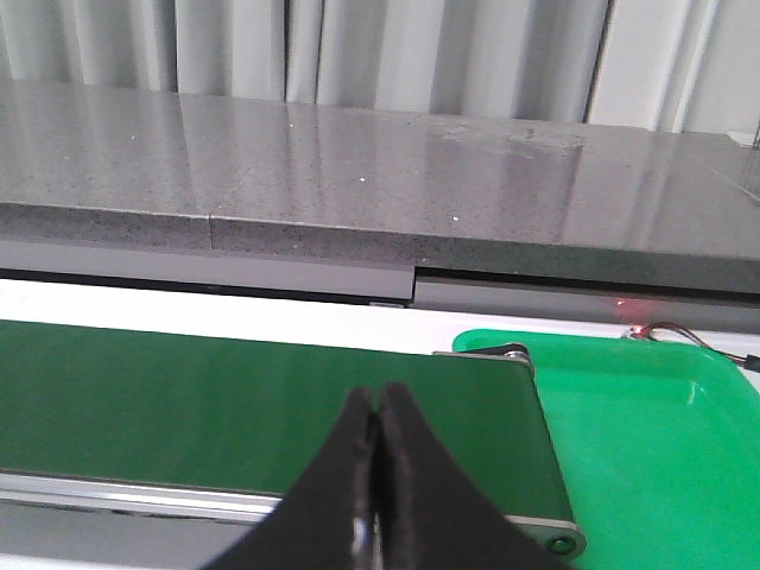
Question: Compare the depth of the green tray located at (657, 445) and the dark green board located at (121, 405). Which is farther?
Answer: The green tray

